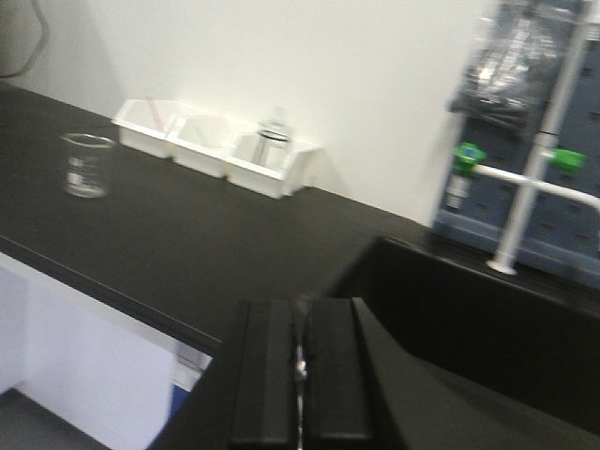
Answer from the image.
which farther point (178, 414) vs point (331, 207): Point (331, 207)
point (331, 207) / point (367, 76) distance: 13.3 inches
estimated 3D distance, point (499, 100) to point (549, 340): 19.1 inches
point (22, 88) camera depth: 61.3 inches
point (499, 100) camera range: 38.4 inches
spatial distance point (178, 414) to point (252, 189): 39.8 inches
